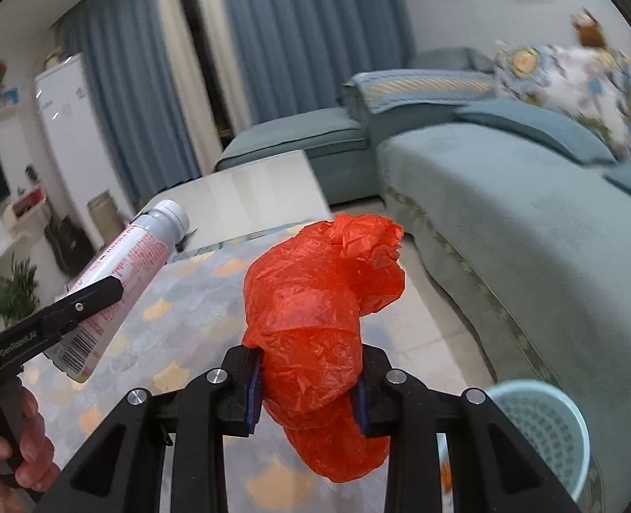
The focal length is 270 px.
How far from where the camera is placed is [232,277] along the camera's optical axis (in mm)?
402

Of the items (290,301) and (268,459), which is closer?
(290,301)

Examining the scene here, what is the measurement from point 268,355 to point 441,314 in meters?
0.758

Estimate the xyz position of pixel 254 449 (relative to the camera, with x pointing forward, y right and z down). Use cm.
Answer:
(18.6, -5.2, 16.9)

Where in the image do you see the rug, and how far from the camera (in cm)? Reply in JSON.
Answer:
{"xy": [204, 336], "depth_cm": 31.1}

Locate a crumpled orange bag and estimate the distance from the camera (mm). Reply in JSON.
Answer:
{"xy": [321, 323], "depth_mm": 92}

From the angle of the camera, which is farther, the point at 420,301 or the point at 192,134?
the point at 192,134

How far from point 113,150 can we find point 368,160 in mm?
2176

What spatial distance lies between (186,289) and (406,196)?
2.496ft

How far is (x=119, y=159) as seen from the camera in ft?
6.026

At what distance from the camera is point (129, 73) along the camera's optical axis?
1.457 metres

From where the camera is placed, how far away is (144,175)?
2.001 meters

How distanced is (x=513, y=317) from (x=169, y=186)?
2.523 meters

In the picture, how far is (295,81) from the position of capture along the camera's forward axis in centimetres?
182.5

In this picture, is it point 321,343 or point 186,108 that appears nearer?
point 321,343

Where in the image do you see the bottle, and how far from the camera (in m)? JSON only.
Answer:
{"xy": [123, 279], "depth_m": 0.138}

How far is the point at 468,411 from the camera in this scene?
0.058 metres

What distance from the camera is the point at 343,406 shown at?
9.0 cm

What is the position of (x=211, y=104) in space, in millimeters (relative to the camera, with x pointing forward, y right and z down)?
(1938, -893, -1323)

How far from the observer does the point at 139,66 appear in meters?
1.451
